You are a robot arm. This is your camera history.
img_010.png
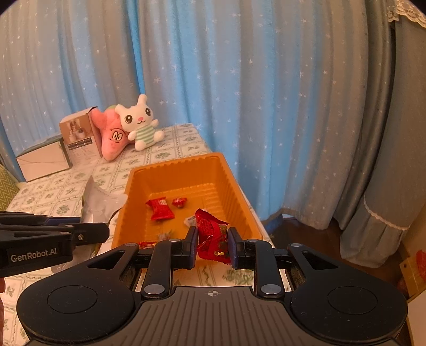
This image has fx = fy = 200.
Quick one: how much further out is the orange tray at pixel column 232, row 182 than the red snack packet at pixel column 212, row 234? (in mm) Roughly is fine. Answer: 219
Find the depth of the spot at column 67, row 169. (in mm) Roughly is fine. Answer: 618
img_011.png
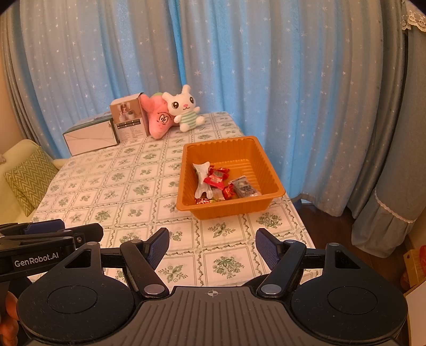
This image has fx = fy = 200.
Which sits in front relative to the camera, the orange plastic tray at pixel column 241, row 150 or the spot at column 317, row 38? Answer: orange plastic tray at pixel column 241, row 150
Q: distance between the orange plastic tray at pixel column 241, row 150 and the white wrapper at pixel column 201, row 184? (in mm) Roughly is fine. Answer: 179
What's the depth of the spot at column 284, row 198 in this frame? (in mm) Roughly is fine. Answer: 445
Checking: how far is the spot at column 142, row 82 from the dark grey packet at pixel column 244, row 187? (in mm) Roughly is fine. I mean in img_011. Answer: 865
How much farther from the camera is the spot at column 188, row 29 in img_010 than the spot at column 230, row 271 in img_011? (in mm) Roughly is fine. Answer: 317
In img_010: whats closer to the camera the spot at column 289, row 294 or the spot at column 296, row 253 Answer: spot at column 289, row 294
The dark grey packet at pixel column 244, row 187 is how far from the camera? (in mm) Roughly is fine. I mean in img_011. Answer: 457
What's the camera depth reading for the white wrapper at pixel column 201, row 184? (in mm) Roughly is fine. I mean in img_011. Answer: 480
